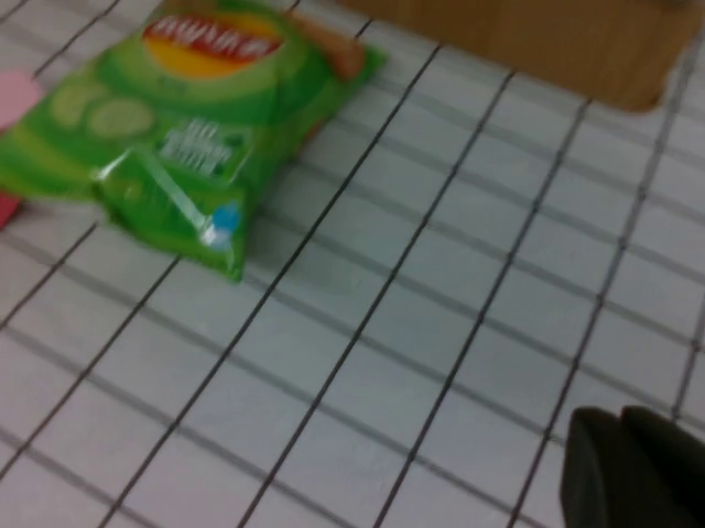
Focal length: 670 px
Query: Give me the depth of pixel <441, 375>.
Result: 31.1 cm.
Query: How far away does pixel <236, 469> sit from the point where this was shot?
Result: 28.3 cm.
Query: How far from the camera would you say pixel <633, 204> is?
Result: 36.9 cm.
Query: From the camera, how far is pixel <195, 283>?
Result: 32.5 cm.
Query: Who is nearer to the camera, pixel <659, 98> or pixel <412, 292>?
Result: Pixel <412, 292>.
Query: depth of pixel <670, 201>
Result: 37.2 cm.
